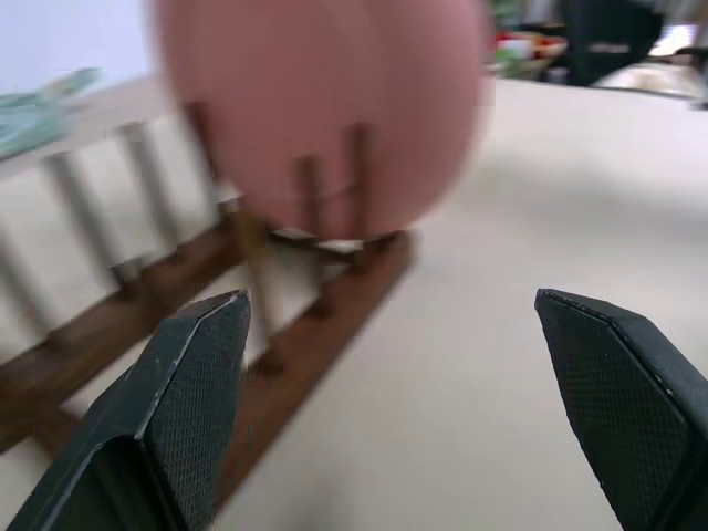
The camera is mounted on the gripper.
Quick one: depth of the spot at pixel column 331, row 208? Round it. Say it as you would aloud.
twenty-two centimetres
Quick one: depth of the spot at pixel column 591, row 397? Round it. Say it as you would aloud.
eight centimetres
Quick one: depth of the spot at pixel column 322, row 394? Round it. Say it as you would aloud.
nineteen centimetres
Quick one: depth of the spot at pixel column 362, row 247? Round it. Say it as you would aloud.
twenty-three centimetres
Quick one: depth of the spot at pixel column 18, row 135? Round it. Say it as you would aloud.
forty-four centimetres
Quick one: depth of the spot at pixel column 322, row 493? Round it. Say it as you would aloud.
fifteen centimetres
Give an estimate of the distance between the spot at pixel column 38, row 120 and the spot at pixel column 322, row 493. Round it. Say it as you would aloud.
fifty-one centimetres
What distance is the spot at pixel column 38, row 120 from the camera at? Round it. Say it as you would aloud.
forty-six centimetres
